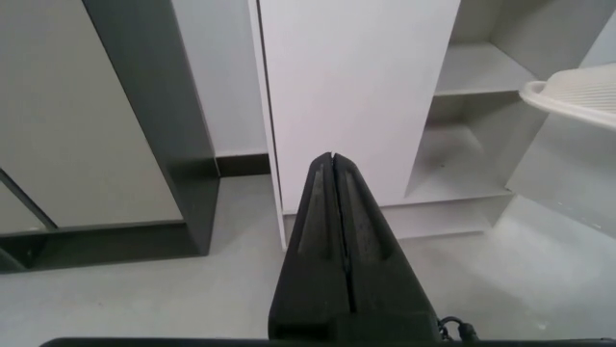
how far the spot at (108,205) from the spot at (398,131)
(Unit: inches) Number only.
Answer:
19
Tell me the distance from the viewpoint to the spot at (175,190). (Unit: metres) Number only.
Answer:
0.52
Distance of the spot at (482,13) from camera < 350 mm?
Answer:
No.
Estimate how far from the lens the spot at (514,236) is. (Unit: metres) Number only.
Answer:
0.69
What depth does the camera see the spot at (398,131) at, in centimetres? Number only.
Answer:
47
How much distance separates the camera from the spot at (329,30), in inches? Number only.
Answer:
14
